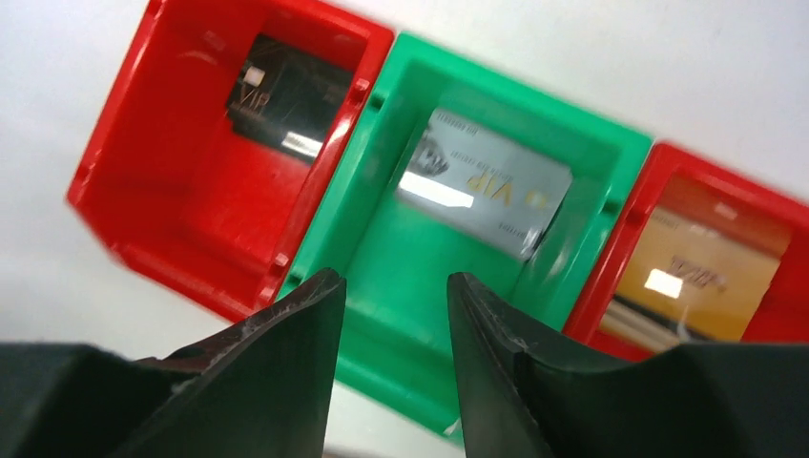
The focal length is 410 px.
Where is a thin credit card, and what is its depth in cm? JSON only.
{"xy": [290, 88], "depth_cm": 25.2}
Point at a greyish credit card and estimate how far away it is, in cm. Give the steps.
Location: (484, 183)
Endpoints: (415, 150), (552, 217)
Size in the image = sqrt((552 - 415)^2 + (217 - 150)^2) = 153 px
True size ≈ 8.8 cm
Distance = focal length * true size / size in the image = 410 * 8.8 / 153 = 23.6 cm
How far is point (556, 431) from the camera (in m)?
0.06
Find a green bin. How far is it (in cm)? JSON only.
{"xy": [388, 245], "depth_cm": 26.0}
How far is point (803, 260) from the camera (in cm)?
19.2
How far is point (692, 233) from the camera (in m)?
0.22
